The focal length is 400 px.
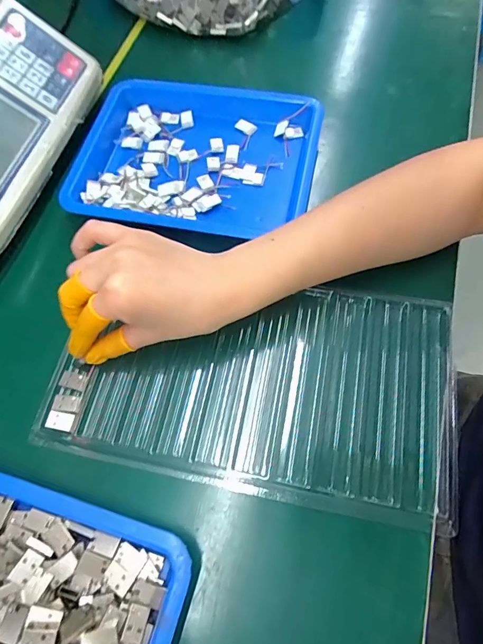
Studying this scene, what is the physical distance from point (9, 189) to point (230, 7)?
323mm

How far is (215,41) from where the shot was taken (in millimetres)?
475

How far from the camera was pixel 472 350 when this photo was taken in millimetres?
1131

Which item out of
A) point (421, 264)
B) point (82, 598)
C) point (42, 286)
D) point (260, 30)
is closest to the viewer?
point (82, 598)

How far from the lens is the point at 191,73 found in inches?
20.78

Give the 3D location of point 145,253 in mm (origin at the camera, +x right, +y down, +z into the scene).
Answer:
(-62, -44, 260)

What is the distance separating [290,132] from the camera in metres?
0.401

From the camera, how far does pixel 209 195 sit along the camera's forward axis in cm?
36.5

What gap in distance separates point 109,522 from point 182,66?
53.3 centimetres

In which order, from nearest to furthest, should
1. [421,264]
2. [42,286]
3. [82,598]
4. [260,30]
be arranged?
[82,598] < [421,264] < [42,286] < [260,30]

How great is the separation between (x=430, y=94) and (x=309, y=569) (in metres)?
0.451

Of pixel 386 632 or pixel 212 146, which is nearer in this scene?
pixel 386 632

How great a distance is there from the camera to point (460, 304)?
109.3 centimetres

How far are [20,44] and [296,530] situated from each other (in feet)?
1.562

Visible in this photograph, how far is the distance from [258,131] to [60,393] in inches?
12.07

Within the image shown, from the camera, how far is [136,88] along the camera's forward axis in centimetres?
41.8

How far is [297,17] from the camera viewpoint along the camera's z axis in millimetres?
490

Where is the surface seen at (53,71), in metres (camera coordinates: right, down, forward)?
(-0.181, -0.242, 0.387)

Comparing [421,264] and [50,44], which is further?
[50,44]

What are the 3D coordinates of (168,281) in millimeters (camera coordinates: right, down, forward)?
(-45, -25, 249)

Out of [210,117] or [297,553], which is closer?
[297,553]

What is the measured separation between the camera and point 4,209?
0.342m

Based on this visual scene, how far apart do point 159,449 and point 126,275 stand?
0.126 metres
